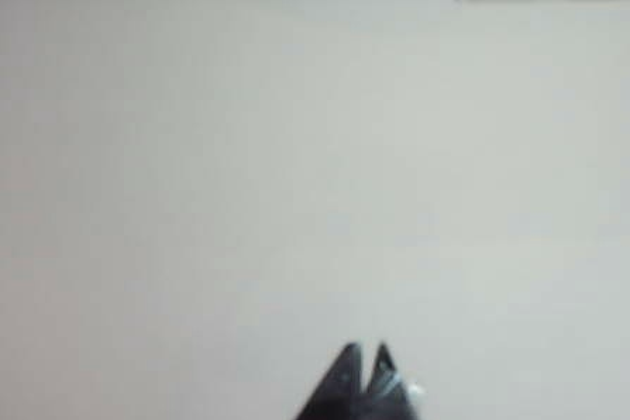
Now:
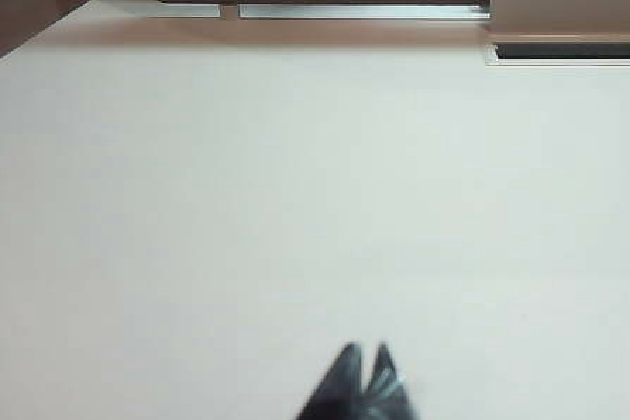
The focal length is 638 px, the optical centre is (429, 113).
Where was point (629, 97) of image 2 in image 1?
[601, 36]
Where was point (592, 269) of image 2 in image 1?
[560, 230]
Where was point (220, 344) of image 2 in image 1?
[183, 324]
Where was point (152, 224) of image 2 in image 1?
[108, 191]
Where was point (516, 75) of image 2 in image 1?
[491, 11]
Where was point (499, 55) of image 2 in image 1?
out of view
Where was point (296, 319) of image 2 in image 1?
[261, 293]
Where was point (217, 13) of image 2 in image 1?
out of view
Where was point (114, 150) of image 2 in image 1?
[64, 106]
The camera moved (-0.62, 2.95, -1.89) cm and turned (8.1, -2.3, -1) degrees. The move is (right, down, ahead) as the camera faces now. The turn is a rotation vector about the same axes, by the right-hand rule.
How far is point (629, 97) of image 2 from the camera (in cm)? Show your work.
In image 1: (601, 36)
Lens distortion: small
Without the rotation = (601, 36) rotated by (-8.1, 2.3, 1) degrees = (628, 129)
Parallax in y = 129 - 97 = 32 px
Pixels from centre = 129 - 113 = 16 px
Depth = (focal length × move down - pixels from centre × move ahead) / parallax = (638 × 2.95 - 16 × (-1.89)) / 32 = (1882.1 - (-30.24)) / 32 = 1912.34 / 32 = 59.8 cm
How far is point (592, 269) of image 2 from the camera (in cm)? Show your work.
In image 1: (560, 230)
Lens distortion: small
Without the rotation = (560, 230) rotated by (-8.1, 2.3, 1) degrees = (589, 331)
Parallax in y = 331 - 269 = 62 px
Pixels from centre = 331 - 113 = 218 px
Depth = (focal length × move down - pixels from centre × move ahead) / parallax = (638 × 2.95 - 218 × (-1.89)) / 62 = (1882.1 - (-412.02)) / 62 = 2294.12 / 62 = 37.0 cm
